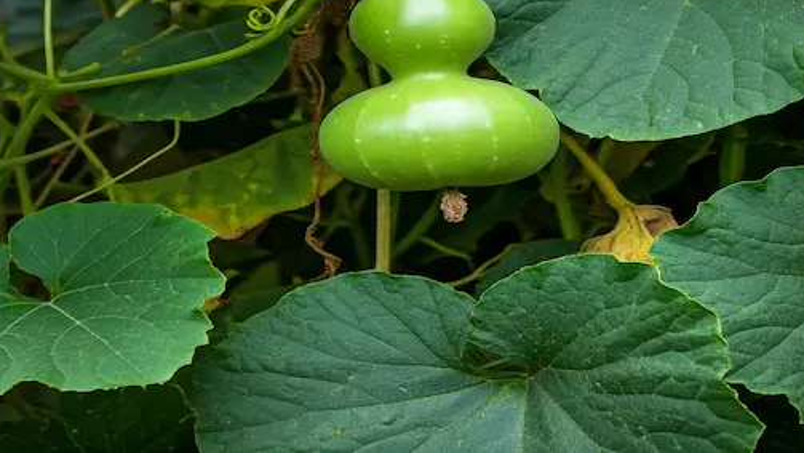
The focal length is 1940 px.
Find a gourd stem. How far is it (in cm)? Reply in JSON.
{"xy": [214, 58], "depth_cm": 87.7}
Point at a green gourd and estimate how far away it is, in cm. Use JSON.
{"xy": [432, 80], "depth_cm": 73.5}
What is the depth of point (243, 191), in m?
0.937
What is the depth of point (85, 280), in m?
0.782
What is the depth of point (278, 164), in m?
0.942
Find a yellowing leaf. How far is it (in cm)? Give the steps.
Position in the image: (238, 184)
Edge pixels: (122, 200), (331, 170)
Span in pixels = sqrt((331 - 122)^2 + (200 - 170)^2) = 211 px
Physical span: about 10.2 cm
Distance = focal length * physical span / span in pixels = 1940 * 10.2 / 211 = 93.8 cm
